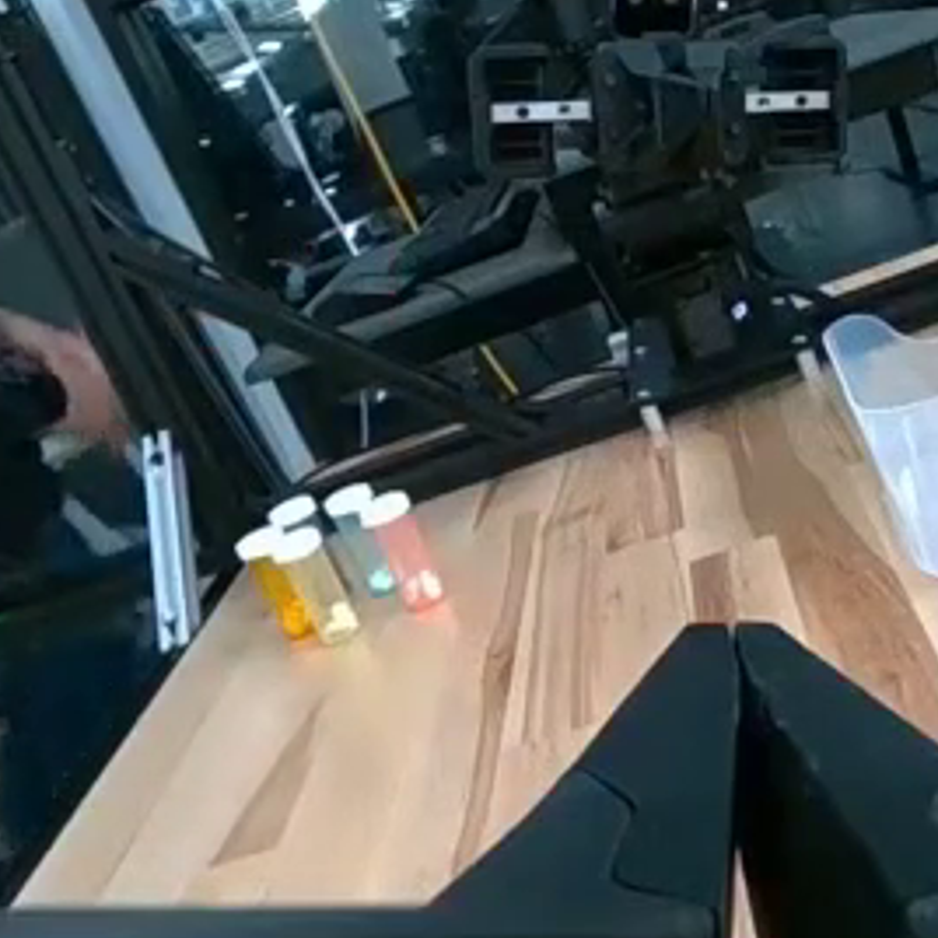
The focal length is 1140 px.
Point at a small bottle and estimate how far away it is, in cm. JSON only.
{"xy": [390, 523], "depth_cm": 61.4}
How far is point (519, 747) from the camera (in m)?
0.451
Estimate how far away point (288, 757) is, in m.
0.507
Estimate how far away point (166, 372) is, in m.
0.735
